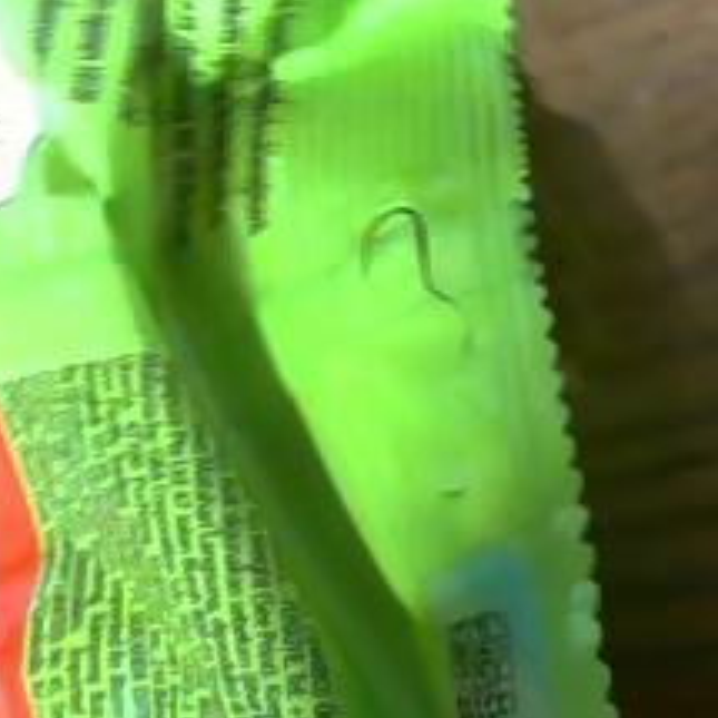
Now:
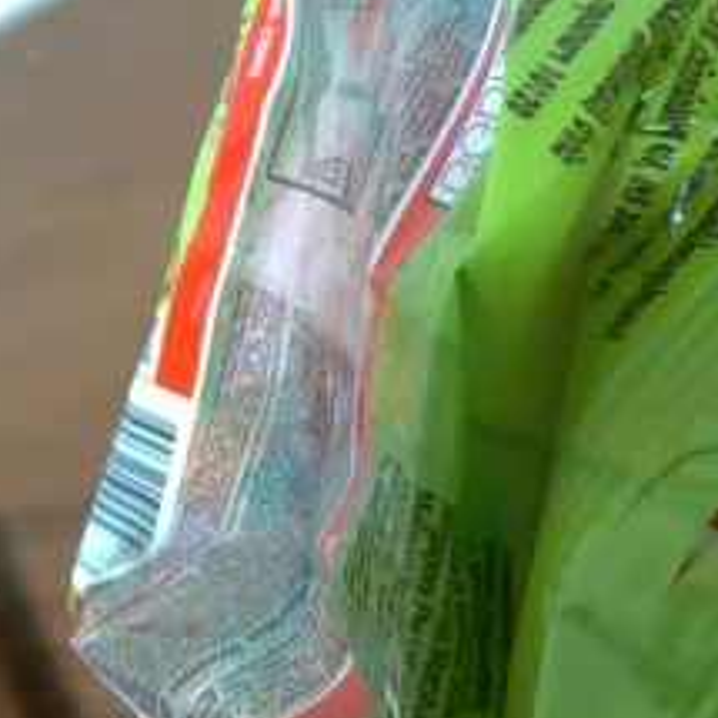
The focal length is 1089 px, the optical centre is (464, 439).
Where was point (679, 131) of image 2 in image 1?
moved
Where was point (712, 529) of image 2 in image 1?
moved
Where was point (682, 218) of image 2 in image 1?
moved
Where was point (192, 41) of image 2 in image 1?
out of view
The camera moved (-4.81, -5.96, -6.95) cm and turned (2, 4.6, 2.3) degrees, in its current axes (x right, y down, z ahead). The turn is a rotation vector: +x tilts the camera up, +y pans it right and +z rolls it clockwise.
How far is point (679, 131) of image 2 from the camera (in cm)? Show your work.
In image 1: it moved, so can't triangulate
Depth by eye ≈ 7.6 cm
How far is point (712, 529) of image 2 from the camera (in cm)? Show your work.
In image 1: it moved, so can't triangulate
Depth by eye ≈ 6.8 cm
